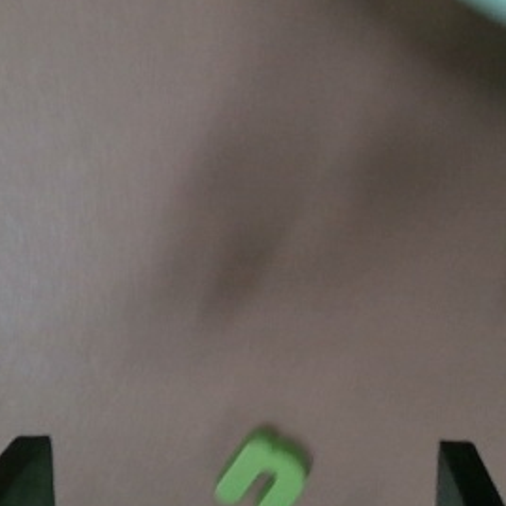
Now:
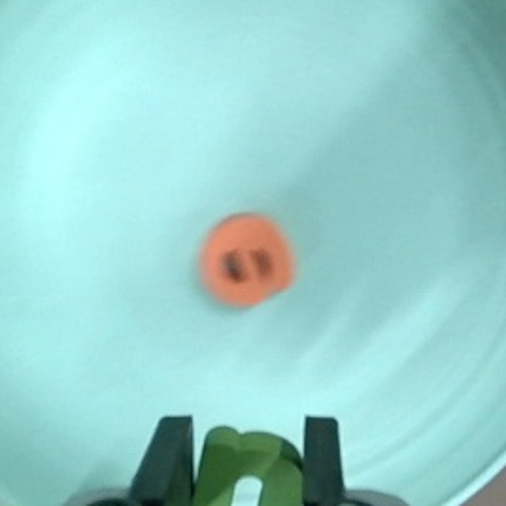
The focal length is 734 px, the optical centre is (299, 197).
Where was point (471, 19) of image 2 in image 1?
out of view
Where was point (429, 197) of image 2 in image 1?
out of view
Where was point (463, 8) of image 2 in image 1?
out of view
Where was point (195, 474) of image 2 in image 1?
moved
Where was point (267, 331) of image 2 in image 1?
out of view
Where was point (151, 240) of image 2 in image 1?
out of view
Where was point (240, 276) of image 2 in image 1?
out of view
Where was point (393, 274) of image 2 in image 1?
out of view
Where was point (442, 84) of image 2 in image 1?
out of view
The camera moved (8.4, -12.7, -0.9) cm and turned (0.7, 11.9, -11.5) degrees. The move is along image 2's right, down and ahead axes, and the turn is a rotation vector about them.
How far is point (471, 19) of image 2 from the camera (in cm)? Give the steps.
In image 1: out of view, so can't triangulate
Estimated depth ~ 20.4 cm
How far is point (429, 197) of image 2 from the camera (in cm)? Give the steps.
In image 1: out of view, so can't triangulate
Estimated depth ~ 21.9 cm
